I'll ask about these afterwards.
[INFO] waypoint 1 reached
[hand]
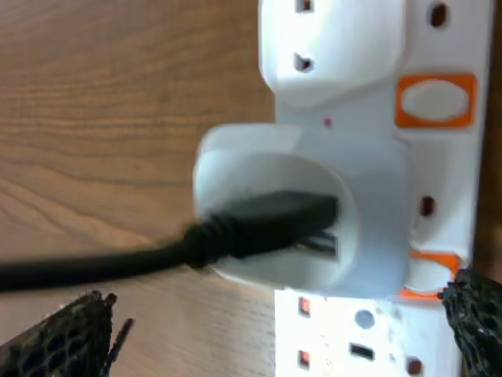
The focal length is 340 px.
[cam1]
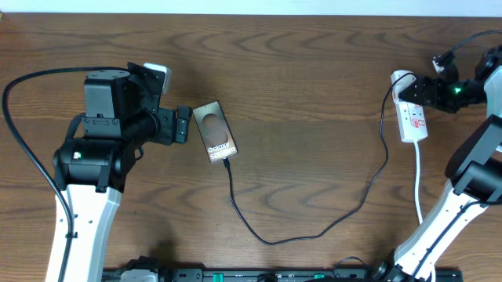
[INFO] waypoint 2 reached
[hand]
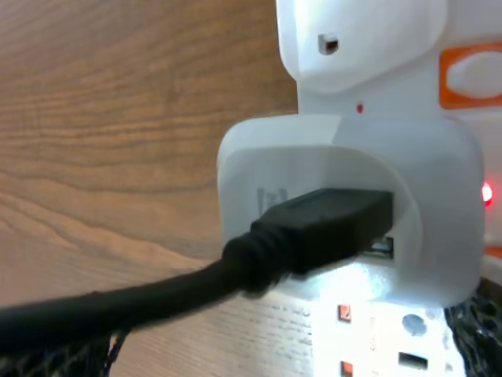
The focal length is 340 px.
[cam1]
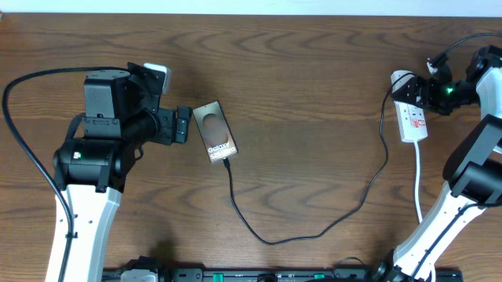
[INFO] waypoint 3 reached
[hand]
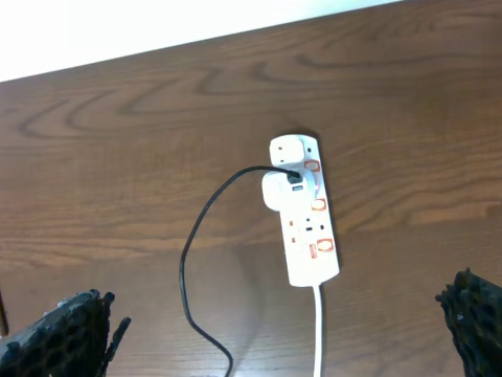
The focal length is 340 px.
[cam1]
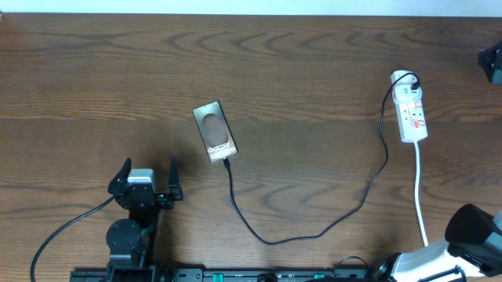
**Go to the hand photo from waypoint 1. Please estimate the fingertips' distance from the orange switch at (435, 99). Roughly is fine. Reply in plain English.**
The distance separating the orange switch at (435, 99) from the fingertips is 8 cm.

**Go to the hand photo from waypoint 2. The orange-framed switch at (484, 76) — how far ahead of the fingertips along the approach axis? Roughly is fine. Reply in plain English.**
The fingertips would draw level with the orange-framed switch at (484, 76) after a forward move of 2 cm.

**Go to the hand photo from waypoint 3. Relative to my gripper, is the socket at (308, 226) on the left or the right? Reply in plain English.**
Measured against the claw, the socket at (308, 226) lies right.

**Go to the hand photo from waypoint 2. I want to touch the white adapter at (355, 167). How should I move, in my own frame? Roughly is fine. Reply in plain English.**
Relative to the jaws and in their own frame, the white adapter at (355, 167) is 2 cm right, 5 cm up and 0 cm back.

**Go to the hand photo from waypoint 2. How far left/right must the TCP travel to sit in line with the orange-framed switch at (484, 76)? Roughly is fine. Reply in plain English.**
Seen from the wrist camera, the orange-framed switch at (484, 76) is offset from the fingertips by 6 cm right.

